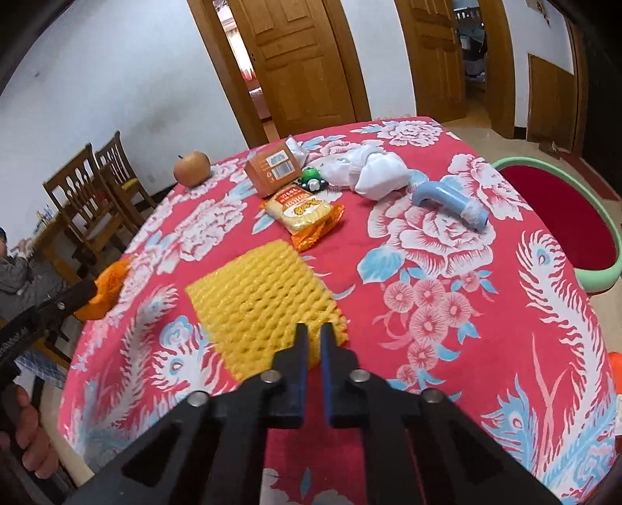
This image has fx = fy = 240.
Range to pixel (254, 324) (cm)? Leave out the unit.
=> 12.8
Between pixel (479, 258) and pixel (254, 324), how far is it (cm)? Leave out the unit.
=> 15.9
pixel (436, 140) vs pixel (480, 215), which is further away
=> pixel (436, 140)
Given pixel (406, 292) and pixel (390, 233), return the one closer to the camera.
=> pixel (406, 292)
